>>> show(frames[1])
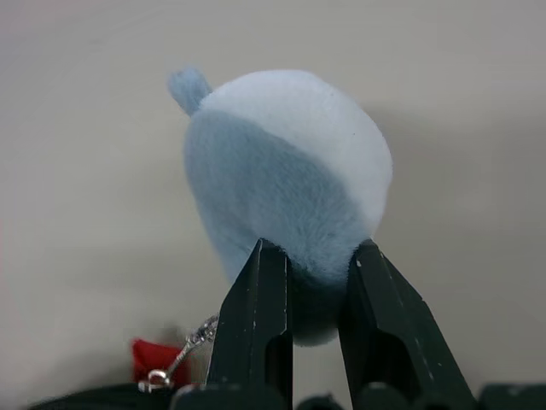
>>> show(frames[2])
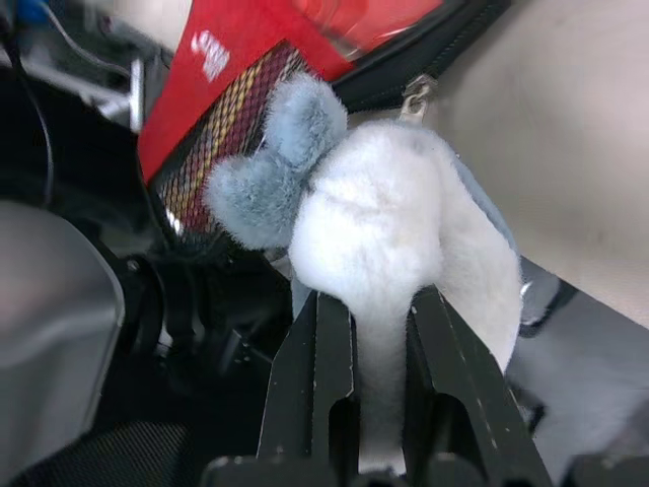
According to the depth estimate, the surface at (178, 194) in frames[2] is 8 inches from the camera.
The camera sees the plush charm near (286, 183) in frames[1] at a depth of 3 inches.
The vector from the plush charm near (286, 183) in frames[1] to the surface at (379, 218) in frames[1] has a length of 1 inch.
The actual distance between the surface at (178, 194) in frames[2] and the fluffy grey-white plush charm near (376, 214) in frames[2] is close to 6 inches.
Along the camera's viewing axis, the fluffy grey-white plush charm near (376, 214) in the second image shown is 3 inches out.
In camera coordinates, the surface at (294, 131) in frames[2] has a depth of 3 inches.
